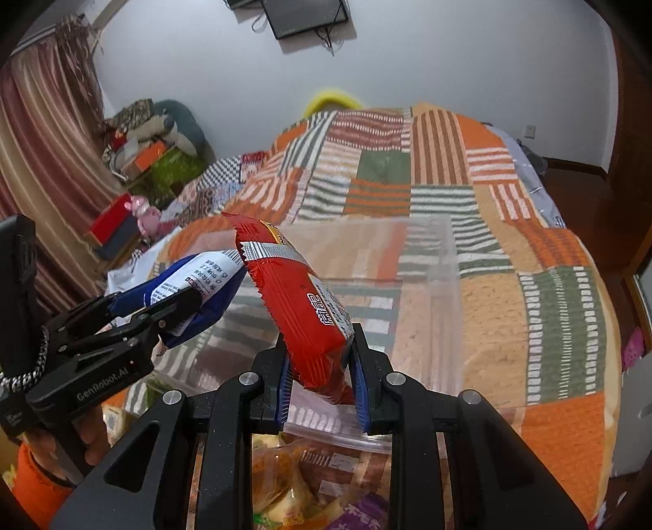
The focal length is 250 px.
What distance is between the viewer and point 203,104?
4.230ft

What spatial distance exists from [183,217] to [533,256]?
1.083m

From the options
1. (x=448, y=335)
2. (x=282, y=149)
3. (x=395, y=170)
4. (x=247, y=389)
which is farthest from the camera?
(x=282, y=149)

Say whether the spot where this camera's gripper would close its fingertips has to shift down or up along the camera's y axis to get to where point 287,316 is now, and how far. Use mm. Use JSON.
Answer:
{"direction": "up", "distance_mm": 20}

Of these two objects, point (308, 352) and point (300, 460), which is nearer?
point (308, 352)

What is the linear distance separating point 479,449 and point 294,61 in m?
1.580

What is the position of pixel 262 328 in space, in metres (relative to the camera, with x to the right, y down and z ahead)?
(-0.057, 0.059, 0.249)

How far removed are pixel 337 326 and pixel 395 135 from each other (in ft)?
1.870

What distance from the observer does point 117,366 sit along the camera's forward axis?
85mm

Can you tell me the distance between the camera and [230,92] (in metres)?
1.220

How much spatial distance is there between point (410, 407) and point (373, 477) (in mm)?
128

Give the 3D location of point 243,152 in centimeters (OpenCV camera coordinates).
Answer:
(-52.3, -82.4, 157.1)

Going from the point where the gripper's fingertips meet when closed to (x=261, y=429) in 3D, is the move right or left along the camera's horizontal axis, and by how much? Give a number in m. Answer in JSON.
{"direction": "left", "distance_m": 0.018}

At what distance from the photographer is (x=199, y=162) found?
1502mm

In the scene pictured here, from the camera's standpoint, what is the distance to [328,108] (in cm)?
124.3

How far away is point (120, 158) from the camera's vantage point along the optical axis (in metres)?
1.213

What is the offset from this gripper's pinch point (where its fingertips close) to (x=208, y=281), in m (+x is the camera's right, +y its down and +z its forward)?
(-0.081, -0.029, 0.042)

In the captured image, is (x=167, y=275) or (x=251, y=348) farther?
(x=251, y=348)

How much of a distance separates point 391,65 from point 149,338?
1.513 metres

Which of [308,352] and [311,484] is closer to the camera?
[308,352]

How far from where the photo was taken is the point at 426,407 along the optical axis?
61mm

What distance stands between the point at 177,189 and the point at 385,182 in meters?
1.155

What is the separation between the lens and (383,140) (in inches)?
20.49

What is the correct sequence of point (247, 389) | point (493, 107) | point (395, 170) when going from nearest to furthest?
point (247, 389)
point (395, 170)
point (493, 107)

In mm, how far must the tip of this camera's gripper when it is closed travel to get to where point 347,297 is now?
117

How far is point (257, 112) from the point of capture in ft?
4.356

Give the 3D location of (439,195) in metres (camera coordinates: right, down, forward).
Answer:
(0.220, -0.137, 0.409)
